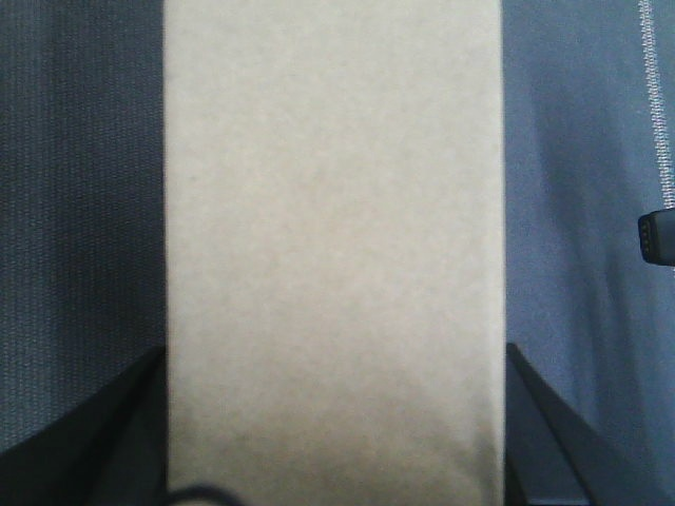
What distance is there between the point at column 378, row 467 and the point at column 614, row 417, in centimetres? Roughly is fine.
about 38 centimetres
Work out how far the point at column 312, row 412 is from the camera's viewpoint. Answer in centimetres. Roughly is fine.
about 7 centimetres
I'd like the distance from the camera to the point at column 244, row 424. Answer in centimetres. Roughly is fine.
about 7 centimetres
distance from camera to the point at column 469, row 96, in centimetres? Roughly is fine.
about 7 centimetres
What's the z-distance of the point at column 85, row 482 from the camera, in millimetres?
about 67 millimetres
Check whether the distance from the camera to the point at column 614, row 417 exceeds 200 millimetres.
yes
